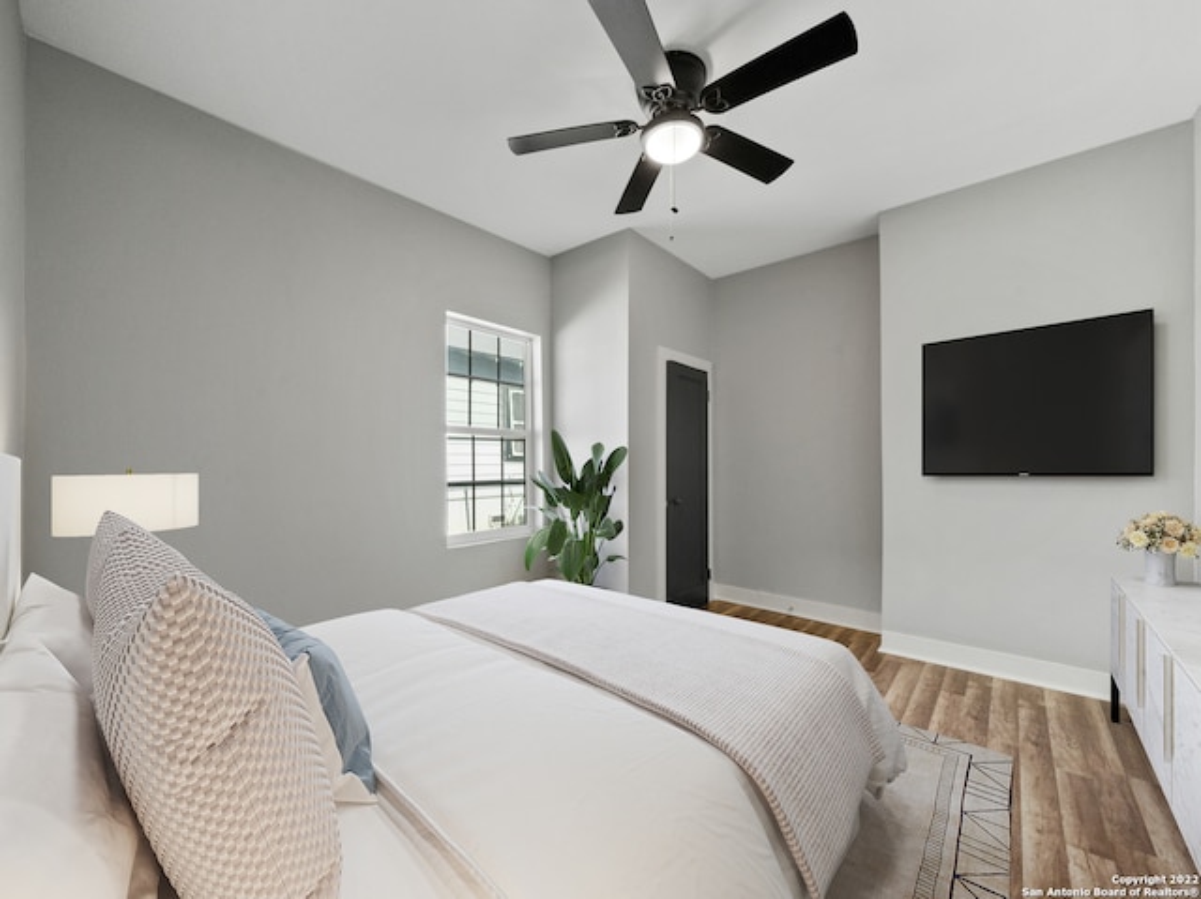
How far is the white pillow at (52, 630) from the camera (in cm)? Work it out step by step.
Edges: (6, 639), (91, 683)
Real span ≈ 18.6 cm
Apparent span = √((91 - 6)² + (683 - 639)²) = 96 px
Focal length ≈ 520 px
Distance = focal length × real span / apparent span = 520 × 18.6 / 96 = 100.8 cm
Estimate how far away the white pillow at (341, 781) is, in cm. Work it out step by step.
Edges: (291, 661), (360, 804)
Real span ≈ 26.1 cm
Apparent span = √((360 - 291)² + (804 - 661)²) = 159 px
Distance = focal length × real span / apparent span = 520 × 26.1 / 159 = 85.4 cm
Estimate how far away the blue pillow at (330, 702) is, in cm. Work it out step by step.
Edges: (279, 618), (371, 794)
Real span ≈ 35.9 cm
Apparent span = √((371 - 279)² + (794 - 618)²) = 199 px
Distance = focal length × real span / apparent span = 520 × 35.9 / 199 = 93.8 cm
